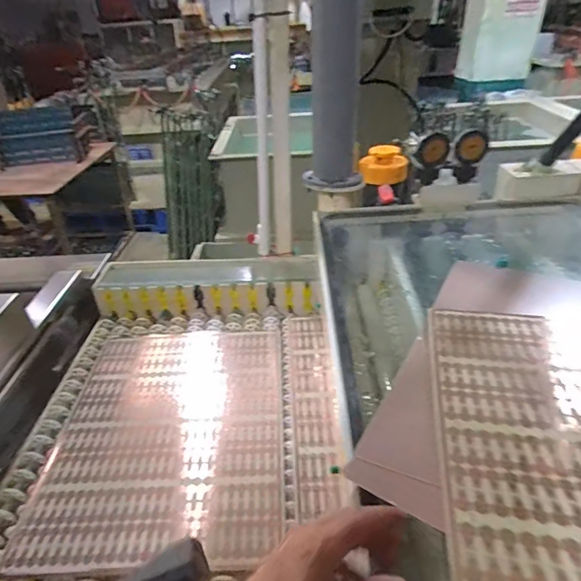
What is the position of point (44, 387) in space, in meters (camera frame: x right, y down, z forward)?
(-0.515, 0.205, 0.873)

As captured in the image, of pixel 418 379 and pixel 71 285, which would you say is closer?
pixel 418 379

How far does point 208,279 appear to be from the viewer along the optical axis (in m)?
1.142

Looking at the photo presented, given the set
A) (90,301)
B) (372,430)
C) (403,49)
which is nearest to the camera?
(372,430)

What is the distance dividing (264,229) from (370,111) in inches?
48.04

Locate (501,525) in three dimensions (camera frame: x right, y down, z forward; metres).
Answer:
(0.179, 0.200, 0.354)

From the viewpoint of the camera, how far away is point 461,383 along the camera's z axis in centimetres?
53.8

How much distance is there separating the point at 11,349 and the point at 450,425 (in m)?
0.755

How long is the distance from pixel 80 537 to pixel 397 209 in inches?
37.65

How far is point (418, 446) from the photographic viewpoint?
448mm

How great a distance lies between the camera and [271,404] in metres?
0.791

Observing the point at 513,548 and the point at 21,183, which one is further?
the point at 21,183

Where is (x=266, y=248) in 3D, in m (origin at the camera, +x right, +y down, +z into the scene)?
(-0.065, -0.109, 1.173)

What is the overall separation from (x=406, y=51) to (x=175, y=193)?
56.28 inches

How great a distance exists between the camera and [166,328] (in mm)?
1003

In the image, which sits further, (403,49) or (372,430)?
(403,49)

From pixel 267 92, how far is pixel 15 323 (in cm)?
71.1

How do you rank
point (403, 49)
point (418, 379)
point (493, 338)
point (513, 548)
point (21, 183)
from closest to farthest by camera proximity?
point (513, 548)
point (418, 379)
point (493, 338)
point (403, 49)
point (21, 183)

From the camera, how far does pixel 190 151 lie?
97.12 inches

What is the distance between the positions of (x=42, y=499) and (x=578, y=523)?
2.251 feet

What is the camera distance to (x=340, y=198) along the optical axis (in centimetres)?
119.9

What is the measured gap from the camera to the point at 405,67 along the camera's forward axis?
1978 mm

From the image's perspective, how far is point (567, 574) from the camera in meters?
0.312
